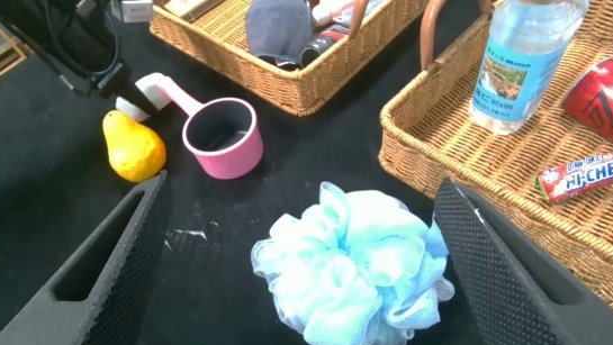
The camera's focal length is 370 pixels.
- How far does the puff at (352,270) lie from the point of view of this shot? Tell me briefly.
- The depth of the puff at (352,270) is 25.7 centimetres.
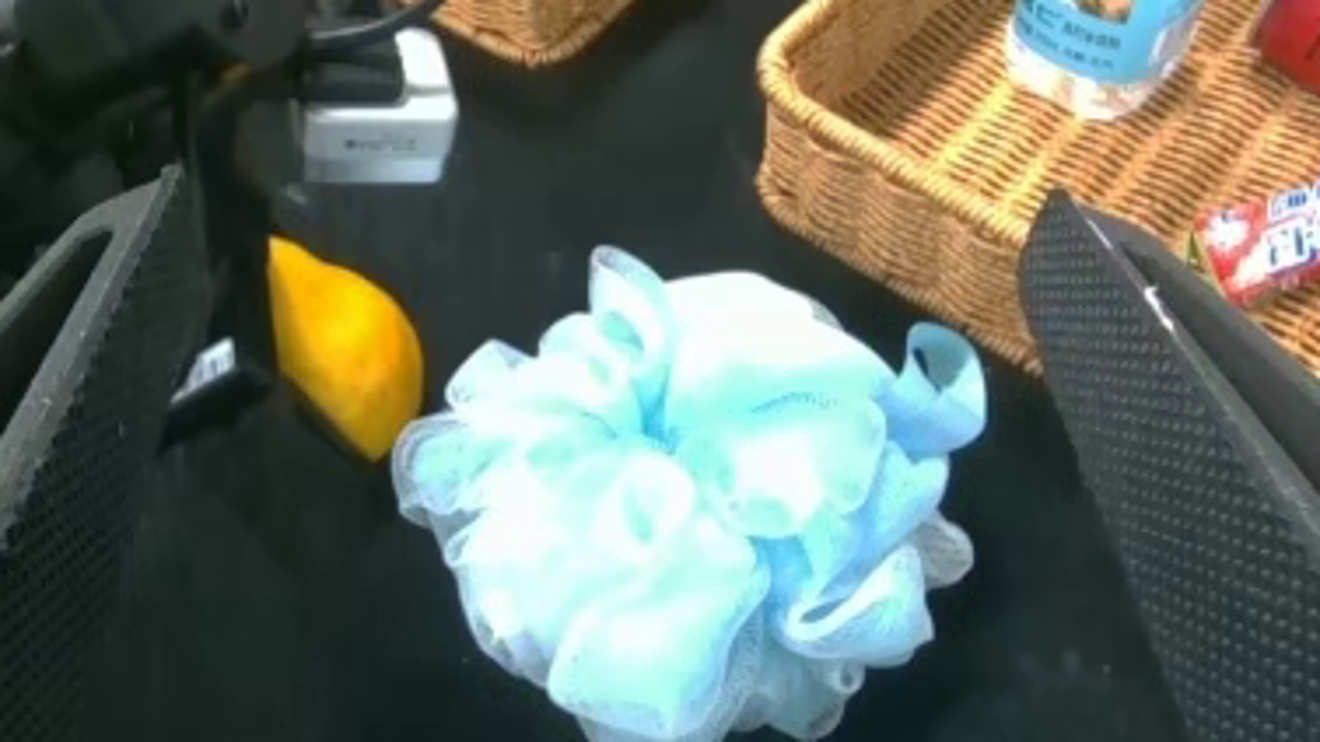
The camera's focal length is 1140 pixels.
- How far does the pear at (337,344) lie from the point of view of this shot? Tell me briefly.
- The depth of the pear at (337,344) is 37.0 centimetres.
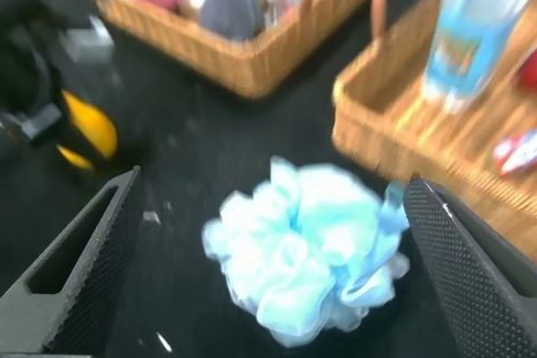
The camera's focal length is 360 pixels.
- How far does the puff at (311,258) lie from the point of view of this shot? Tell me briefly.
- The depth of the puff at (311,258) is 24.7 centimetres.
